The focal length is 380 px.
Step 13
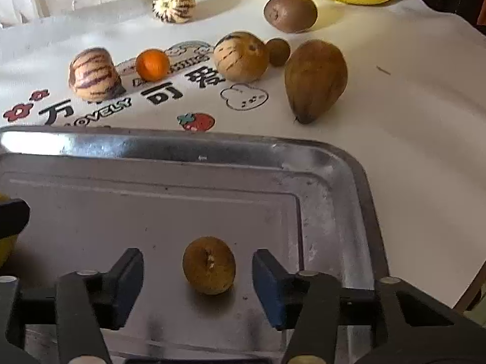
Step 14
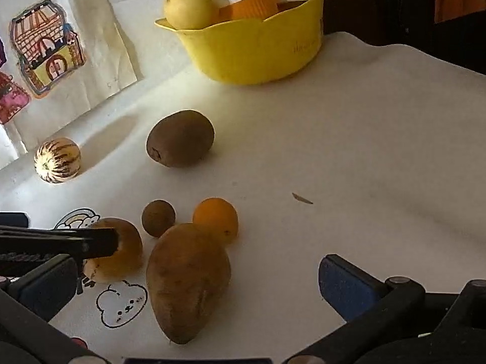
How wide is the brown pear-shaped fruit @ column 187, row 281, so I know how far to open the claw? 49 millimetres
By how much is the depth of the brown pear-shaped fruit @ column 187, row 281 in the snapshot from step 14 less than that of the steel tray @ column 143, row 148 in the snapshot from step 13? 63 millimetres
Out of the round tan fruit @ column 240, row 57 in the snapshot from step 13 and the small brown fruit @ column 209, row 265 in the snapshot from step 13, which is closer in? the small brown fruit
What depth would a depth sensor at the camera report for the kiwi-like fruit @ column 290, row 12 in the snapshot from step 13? 392 millimetres
